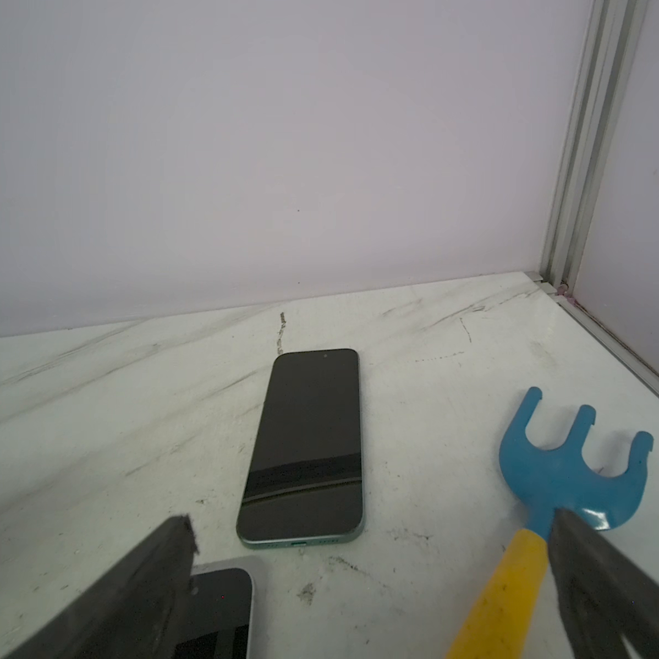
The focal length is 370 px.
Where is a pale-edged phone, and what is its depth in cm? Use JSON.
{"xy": [218, 607], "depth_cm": 17.0}
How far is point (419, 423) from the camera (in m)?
0.263
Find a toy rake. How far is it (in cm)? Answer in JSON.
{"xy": [570, 475], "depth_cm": 20.0}
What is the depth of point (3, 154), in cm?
32.8
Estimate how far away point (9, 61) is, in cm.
29.8
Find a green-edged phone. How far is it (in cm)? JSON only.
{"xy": [303, 451], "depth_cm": 23.9}
